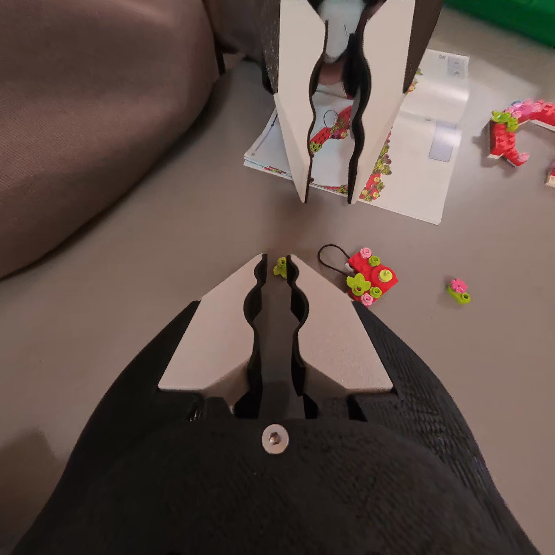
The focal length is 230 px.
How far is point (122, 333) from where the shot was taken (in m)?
0.152

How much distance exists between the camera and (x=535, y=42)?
11.08 inches

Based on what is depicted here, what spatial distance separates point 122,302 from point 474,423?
229 millimetres

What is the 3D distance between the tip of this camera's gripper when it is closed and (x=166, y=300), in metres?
0.082

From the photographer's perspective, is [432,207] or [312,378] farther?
[432,207]

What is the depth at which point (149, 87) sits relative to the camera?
6.33 inches

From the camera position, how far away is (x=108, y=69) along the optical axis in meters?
0.141

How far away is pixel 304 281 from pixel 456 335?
0.117 m

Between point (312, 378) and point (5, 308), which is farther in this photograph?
point (5, 308)

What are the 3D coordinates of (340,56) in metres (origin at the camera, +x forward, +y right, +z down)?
(0.164, 0.045, -0.155)

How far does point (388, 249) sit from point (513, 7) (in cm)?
36.8

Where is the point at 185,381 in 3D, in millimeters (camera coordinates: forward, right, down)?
(66, -26, 29)

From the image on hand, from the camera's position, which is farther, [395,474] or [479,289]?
[479,289]

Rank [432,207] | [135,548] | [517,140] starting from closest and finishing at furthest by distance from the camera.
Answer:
[135,548] → [432,207] → [517,140]

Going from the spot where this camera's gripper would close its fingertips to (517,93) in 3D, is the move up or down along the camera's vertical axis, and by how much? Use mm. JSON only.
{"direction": "up", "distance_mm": 179}

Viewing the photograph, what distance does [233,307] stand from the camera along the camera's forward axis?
9.3 centimetres

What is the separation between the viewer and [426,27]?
4.79 inches

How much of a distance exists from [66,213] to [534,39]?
53.1 centimetres

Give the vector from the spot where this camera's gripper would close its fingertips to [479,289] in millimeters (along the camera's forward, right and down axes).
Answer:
(9, 141, 22)

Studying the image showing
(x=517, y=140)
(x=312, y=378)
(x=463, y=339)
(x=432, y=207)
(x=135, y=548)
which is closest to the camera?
(x=135, y=548)

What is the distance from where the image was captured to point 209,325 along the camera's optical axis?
0.084 meters

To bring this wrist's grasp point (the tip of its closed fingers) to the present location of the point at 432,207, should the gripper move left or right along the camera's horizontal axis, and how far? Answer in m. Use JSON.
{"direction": "right", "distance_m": 0.125}

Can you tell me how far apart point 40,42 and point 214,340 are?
17.6cm

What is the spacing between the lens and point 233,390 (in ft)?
0.228

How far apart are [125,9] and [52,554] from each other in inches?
9.01

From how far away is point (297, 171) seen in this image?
0.505 ft

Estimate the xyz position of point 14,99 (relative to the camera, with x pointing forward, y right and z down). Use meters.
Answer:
(0.119, -0.135, -0.091)
